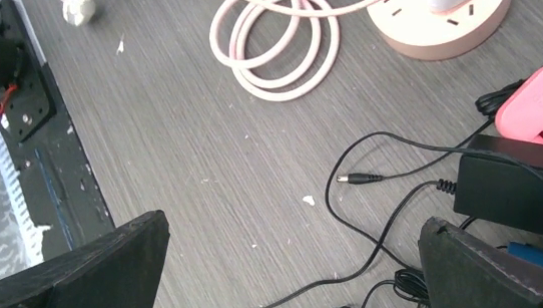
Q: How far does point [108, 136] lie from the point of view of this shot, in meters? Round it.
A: 0.47 m
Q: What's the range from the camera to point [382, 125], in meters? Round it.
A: 0.33 m
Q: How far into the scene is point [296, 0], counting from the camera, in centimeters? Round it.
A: 36 cm
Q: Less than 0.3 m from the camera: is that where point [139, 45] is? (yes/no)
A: No
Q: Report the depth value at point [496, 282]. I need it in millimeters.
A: 88 mm
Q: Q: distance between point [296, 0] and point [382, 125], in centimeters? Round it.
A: 13 cm
